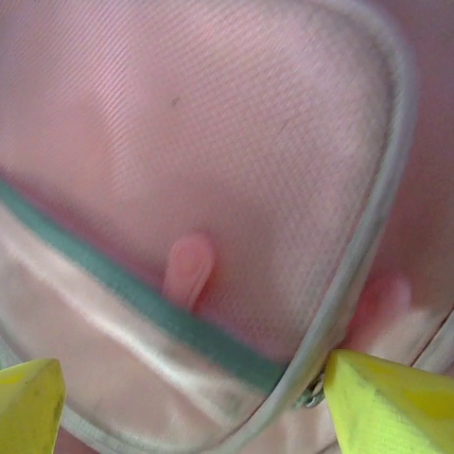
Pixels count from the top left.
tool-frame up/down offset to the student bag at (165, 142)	Up 4.7 cm.
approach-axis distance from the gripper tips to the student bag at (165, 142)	5.1 cm.
